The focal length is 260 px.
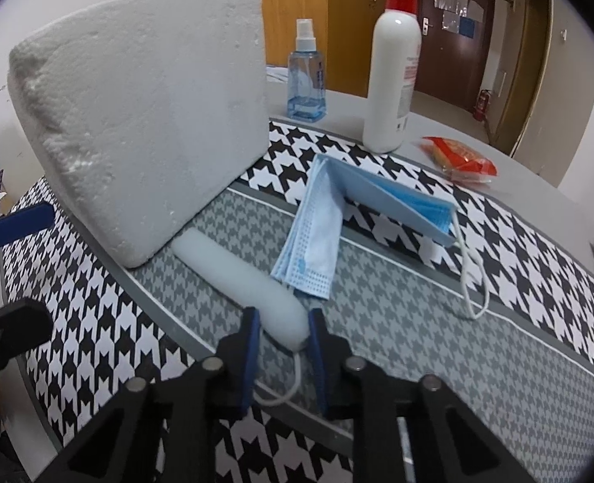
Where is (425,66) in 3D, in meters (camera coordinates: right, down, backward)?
(1.739, -2.318, -2.476)

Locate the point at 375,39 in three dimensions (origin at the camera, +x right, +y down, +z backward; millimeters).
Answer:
(69, -170, -158)

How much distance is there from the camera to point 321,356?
0.085 meters

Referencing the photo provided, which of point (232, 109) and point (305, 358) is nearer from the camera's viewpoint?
point (305, 358)

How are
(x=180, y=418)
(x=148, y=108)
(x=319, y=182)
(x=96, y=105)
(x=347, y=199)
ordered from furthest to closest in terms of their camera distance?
(x=347, y=199), (x=319, y=182), (x=148, y=108), (x=96, y=105), (x=180, y=418)

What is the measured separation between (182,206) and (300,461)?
167mm

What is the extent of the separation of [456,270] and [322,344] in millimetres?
117

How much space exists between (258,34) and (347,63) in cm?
148.2

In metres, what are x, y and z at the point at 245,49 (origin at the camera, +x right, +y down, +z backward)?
(-0.034, -0.137, -0.142)

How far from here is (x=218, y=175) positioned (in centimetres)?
18.3

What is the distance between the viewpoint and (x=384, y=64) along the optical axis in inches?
6.63

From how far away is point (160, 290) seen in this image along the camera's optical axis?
0.462 feet

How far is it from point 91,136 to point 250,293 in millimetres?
114

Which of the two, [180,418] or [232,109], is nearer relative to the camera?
[180,418]

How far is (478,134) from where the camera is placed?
80.70 inches

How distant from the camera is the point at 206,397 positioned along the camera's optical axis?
0.196 ft

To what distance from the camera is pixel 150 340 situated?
0.119 m

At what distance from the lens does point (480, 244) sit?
0.540ft

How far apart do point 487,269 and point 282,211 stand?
0.161 meters

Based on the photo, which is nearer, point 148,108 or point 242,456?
point 242,456

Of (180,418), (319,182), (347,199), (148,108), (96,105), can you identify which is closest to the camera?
(180,418)

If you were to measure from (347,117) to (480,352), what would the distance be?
0.951 feet

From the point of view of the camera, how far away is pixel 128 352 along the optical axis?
11.4 cm
